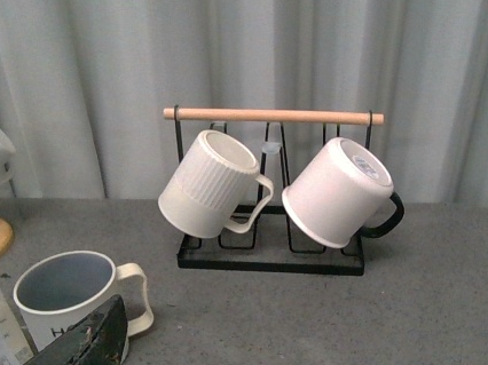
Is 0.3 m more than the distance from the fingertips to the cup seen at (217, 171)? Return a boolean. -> false
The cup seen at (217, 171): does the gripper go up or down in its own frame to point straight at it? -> down
